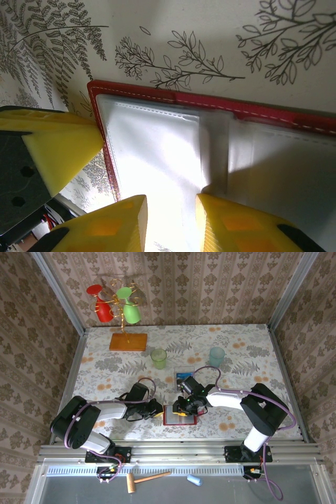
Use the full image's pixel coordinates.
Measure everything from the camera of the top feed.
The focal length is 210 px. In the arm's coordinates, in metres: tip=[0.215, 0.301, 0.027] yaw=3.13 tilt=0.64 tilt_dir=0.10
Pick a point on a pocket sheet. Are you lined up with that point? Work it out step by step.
Pocket sheet: pixel (171, 221)
Going straight down, the gripper lands at: (186, 187)
Gap right in the picture ≈ -0.012 m
Gap up in the picture ≈ -0.036 m
Picture right, in the arm's axes = (cos(yaw), sin(yaw)) = (cos(3.13), sin(3.13)) = (-1.000, 0.012)
Picture up, in the arm's axes = (-sin(yaw), cos(yaw)) = (-0.012, -1.000)
Move = gap right × picture right + gap up × picture up = -0.012 × (-1.000, 0.012) + (-0.036) × (-0.012, -1.000) = (0.012, 0.036) m
Goal = tip + move = (0.215, 0.301) + (0.012, 0.036) = (0.227, 0.337) m
Distance to move = √(0.012² + 0.036²) = 0.038 m
Lined up (within 0.02 m)? 0.038 ≥ 0.02, so no
